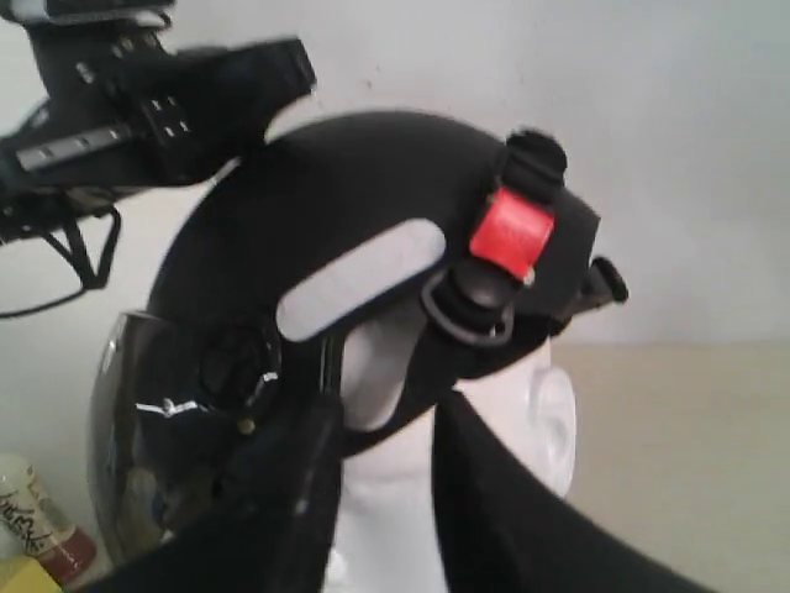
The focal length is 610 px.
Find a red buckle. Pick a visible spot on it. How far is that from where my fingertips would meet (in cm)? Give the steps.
Where the fingertips would meet: at (390, 431), depth ≈ 12.0 cm
Red buckle: at (511, 237), depth ≈ 19.9 cm
Ahead = object depth - fingertip depth = 19.9 - 12.0 = 7.9 cm
Right of the fingertips ≈ 3.9 cm
Down from the fingertips ≈ -4.2 cm
Total distance = √(ahead² + right² + down²) = √(7.9² + 3.9² + (-4.2)²) = 9.8 cm
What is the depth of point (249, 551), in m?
0.066
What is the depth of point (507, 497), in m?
0.080
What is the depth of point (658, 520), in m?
0.501
